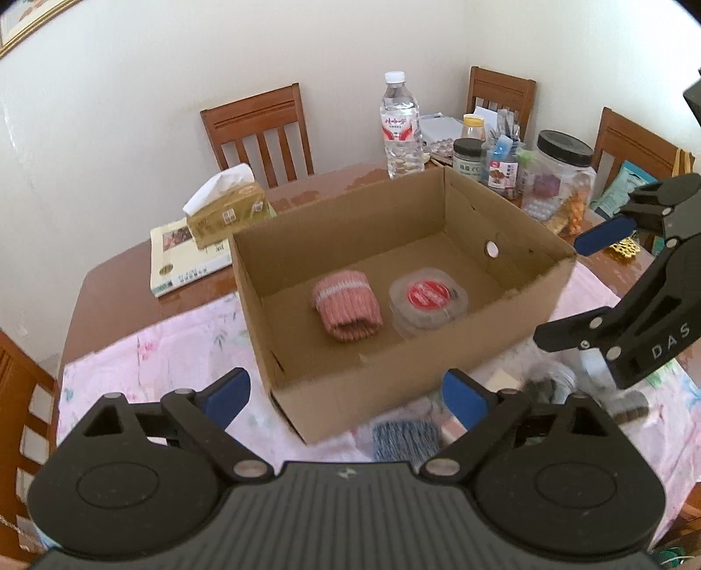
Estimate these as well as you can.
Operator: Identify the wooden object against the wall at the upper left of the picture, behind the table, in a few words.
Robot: A wooden chair
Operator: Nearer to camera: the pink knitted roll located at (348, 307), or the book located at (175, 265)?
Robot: Looking at the pink knitted roll located at (348, 307) and the book located at (175, 265), what sits nearer the lens is the pink knitted roll.
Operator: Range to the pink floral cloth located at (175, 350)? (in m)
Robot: The distance between the camera and the pink floral cloth located at (175, 350) comes out to 0.363 metres.
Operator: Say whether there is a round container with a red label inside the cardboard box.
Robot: Yes, a round container with a red label is inside the cardboard box.
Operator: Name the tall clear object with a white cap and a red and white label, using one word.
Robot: Bottle
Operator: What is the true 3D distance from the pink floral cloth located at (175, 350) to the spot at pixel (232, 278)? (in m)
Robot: The 3D distance between the pink floral cloth located at (175, 350) and the spot at pixel (232, 278) comes to 0.142 metres.
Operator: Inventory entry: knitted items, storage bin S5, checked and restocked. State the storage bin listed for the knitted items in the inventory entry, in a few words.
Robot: Storage bin S5
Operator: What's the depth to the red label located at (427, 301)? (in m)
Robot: Along the camera's viewing axis, the red label located at (427, 301) is 0.324 metres out.
